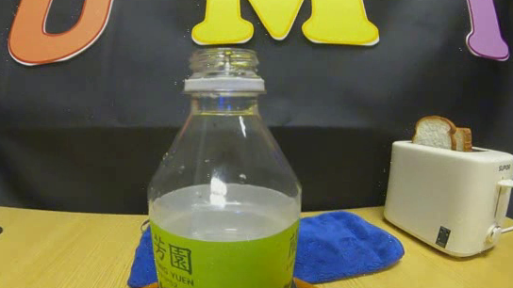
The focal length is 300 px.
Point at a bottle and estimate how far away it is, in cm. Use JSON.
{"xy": [223, 195], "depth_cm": 9.1}
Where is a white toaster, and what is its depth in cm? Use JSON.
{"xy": [450, 185], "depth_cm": 29.8}
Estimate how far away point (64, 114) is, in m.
0.487
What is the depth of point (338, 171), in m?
0.480
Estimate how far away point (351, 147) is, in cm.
46.7
